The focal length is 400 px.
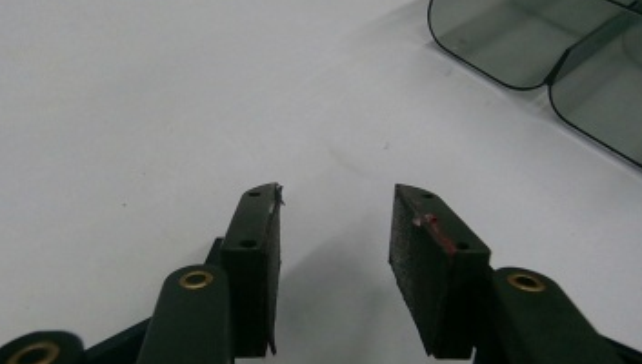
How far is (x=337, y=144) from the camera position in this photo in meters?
0.150

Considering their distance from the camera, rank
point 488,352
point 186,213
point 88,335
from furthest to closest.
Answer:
point 186,213, point 88,335, point 488,352

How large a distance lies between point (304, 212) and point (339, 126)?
1.66 inches

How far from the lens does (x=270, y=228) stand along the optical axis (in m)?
0.079

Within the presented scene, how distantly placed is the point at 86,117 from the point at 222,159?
6.0 centimetres

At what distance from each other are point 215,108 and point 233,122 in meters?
0.011

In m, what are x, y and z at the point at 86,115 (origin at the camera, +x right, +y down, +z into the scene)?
(-0.092, -0.026, 0.150)

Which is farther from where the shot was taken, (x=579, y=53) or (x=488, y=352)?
(x=579, y=53)

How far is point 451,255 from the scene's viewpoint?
0.070 m

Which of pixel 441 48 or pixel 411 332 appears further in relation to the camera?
pixel 441 48

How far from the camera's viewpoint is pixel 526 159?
15.2 cm

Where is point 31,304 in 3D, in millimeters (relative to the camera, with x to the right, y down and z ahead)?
(-82, 35, 105)

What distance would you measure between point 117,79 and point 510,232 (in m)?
0.164

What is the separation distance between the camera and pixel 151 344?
0.173ft

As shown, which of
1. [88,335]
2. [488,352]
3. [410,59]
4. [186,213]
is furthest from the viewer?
[410,59]

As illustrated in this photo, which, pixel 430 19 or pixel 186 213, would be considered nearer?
pixel 186 213

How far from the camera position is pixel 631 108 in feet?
0.551

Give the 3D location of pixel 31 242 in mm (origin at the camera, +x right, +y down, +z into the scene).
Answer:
(-90, 19, 116)

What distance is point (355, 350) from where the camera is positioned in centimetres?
10.5

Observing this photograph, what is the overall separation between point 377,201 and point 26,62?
0.164m

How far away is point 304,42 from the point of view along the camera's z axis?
18.7cm

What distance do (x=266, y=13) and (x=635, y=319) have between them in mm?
190

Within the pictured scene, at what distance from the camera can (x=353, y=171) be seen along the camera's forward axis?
0.466 ft
